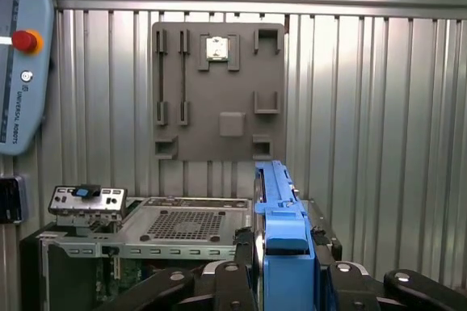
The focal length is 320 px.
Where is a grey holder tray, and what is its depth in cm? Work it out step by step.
Location: (218, 72)
Edge pixels: (218, 23), (218, 160)
Size in pixels = 160 - 23 = 137 px
True size ≈ 21.5 cm
Depth = focal length × true size / size in pixels = 320 × 21.5 / 137 = 50.2 cm
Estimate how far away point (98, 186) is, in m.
0.40
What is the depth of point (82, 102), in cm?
51.2
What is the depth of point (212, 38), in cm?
48.8
